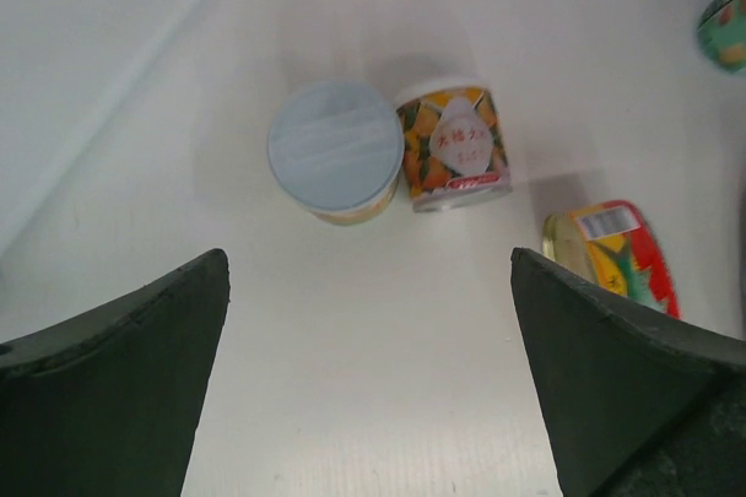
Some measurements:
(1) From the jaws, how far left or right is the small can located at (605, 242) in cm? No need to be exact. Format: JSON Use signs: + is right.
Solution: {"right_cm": 13}
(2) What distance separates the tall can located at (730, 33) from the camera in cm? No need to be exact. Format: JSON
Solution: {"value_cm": 32}
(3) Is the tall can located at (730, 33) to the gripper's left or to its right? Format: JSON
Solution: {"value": "right"}
